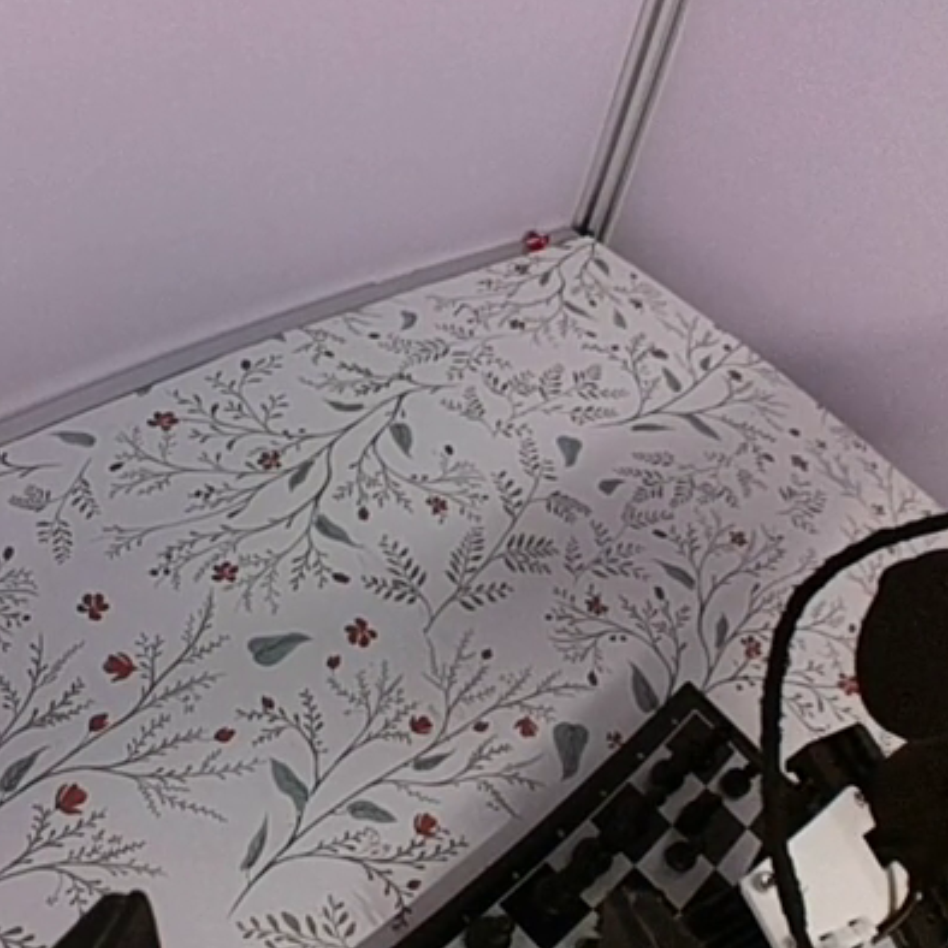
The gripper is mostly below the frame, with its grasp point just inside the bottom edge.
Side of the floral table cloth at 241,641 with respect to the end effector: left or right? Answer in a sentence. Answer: In the photo, the floral table cloth at 241,641 is found to the left of the gripper.
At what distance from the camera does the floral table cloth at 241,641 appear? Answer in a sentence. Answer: The estimated depth of the floral table cloth at 241,641 from the camera is 41.6 centimeters.
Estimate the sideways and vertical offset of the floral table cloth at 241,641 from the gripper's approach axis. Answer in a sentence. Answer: The in-plane displacement from the gripper axis to the floral table cloth at 241,641 amounts to 7.0 centimeters left and 14.8 centimeters down.
